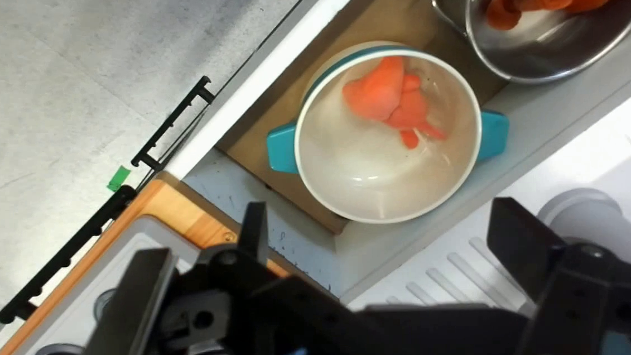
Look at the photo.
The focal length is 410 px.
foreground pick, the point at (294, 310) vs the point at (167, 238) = point at (294, 310)
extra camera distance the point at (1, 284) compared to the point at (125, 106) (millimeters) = 204
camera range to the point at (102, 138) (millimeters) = 866
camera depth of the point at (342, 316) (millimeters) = 85
